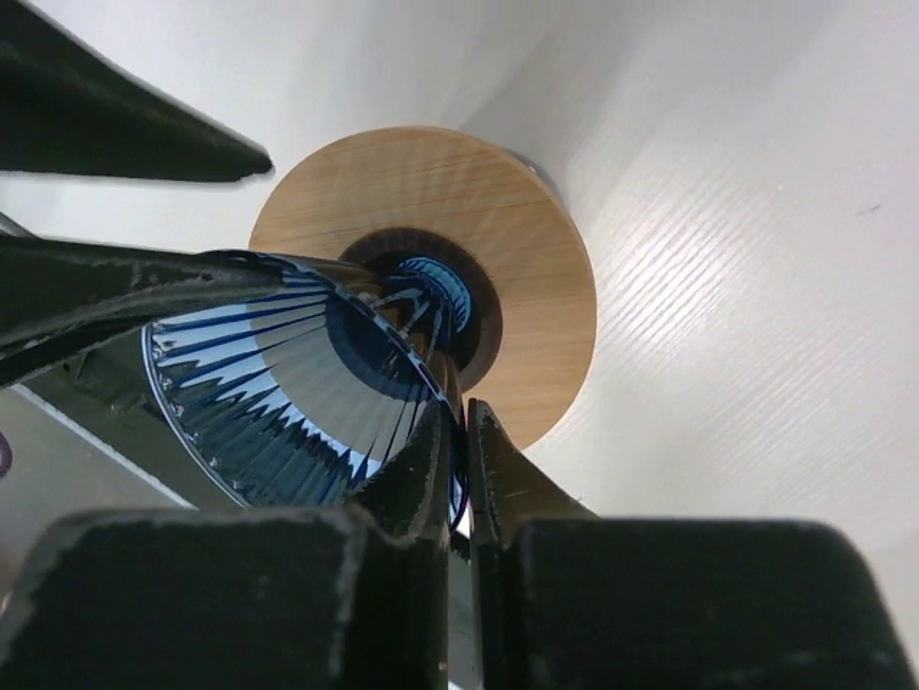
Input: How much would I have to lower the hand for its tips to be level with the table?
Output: 18.1 centimeters
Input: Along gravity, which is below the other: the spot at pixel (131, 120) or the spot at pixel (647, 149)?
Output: The spot at pixel (647, 149)
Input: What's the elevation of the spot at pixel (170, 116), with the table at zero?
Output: 20.4 centimeters
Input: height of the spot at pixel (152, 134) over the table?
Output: 20.8 centimeters
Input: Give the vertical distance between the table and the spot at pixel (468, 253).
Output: 14.2 centimeters
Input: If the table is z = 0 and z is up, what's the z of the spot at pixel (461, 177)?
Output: 14.2 centimeters
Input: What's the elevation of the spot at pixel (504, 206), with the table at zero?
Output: 14.2 centimeters
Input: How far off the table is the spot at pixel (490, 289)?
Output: 14.2 centimeters
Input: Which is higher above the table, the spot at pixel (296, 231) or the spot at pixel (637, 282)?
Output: The spot at pixel (296, 231)
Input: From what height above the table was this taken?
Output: 30.8 centimeters
